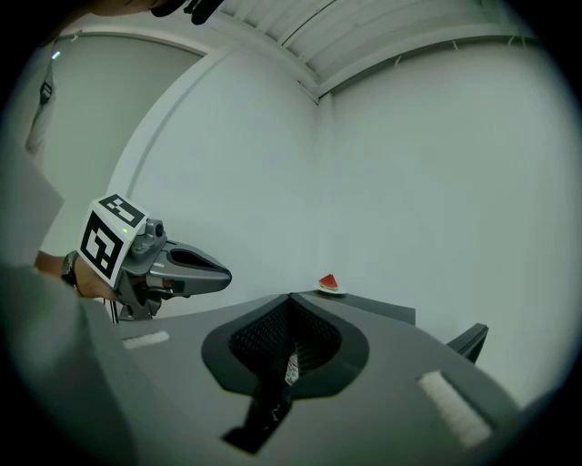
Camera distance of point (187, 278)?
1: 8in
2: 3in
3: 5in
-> 3: 5in
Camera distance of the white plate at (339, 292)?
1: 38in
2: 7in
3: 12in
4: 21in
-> 4: 21in
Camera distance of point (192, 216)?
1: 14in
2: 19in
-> 2: 19in
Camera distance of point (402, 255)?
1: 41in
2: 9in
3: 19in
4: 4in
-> 3: 19in
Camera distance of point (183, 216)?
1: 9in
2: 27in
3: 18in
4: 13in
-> 3: 18in
